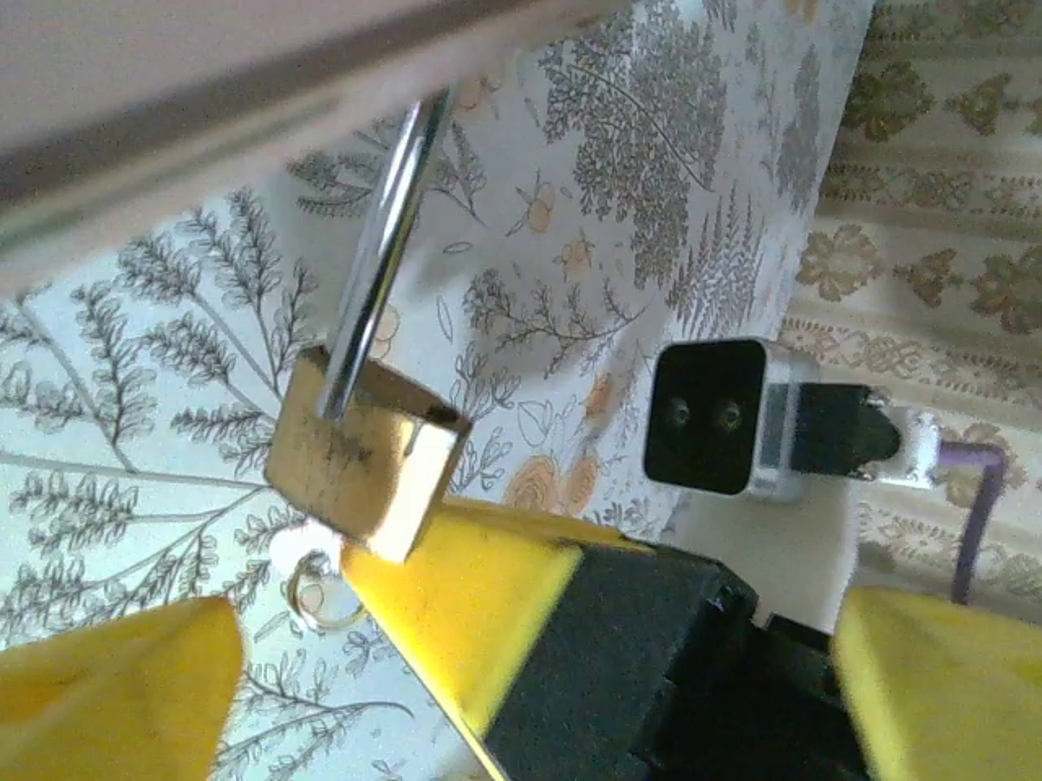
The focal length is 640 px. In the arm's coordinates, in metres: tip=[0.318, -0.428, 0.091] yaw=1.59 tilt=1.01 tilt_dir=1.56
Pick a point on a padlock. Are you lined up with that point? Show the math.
Padlock: at (367, 456)
Spot straight below the gripper: (392, 553)
Error right in the picture ≈ 0.002 m
Error up in the picture ≈ 0.016 m
Picture right, in the arm's axes = (cos(yaw), sin(yaw)) = (cos(1.59), sin(1.59)) = (-0.019, 1.000)
Picture up, in the arm's axes = (-sin(yaw), cos(yaw)) = (-1.000, -0.019)
Move = error right * picture right + error up * picture up = 0.002 * (-0.019, 1.000) + 0.016 * (-1.000, -0.019) = (-0.016, 0.002) m
Target = tip + move = (0.318, -0.428) + (-0.016, 0.002) = (0.302, -0.426) m
Distance to move = sqrt((-0.016)^2 + 0.002^2) = 0.016 m
Lined up (within 0.02 m)? 0.016 < 0.02, so yes
